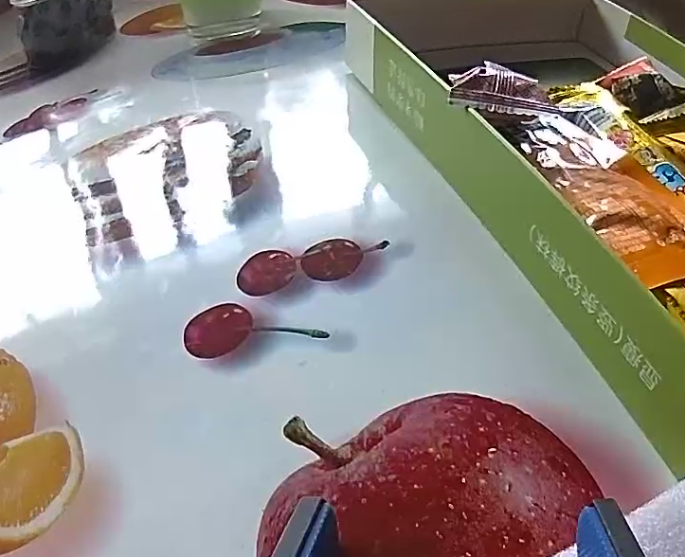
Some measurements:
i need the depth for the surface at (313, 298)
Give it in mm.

171

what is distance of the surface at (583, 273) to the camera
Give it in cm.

14.4

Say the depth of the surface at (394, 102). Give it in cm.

23.5

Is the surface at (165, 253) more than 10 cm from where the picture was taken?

Yes.

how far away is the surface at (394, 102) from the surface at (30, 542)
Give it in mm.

203

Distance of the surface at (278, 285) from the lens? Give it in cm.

17.6

